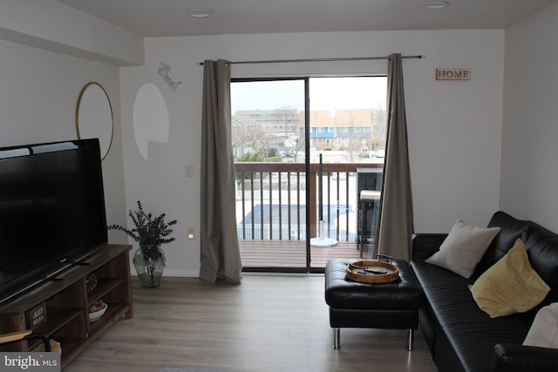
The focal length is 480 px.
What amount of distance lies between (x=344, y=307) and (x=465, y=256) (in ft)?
3.50

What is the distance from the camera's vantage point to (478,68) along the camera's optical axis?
15.2 feet

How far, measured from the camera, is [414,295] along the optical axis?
332 centimetres

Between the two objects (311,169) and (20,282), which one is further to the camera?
(311,169)

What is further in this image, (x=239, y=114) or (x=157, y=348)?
(x=239, y=114)

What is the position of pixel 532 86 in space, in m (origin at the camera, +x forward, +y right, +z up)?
(3.99, 2.09, 0.82)

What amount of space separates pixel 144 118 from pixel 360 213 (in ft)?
8.13

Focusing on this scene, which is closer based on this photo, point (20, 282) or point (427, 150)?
point (20, 282)

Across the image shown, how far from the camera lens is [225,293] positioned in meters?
4.63

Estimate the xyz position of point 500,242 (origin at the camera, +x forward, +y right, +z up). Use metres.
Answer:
(3.65, 1.67, -0.43)

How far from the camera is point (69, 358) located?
317cm

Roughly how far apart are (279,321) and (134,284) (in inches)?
69.5

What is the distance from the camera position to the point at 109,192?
4805 millimetres

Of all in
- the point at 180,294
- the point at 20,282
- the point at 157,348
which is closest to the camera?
the point at 20,282

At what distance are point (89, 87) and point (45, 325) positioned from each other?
215cm

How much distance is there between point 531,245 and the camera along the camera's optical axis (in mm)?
3260

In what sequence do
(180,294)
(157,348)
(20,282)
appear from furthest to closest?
(180,294)
(157,348)
(20,282)

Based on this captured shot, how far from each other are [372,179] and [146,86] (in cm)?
252

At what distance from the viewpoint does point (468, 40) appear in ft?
15.1

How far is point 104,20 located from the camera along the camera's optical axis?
402 cm

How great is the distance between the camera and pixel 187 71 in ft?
16.1

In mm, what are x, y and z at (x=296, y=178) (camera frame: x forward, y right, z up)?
(5121, 180, 83)

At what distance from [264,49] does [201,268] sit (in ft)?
7.62
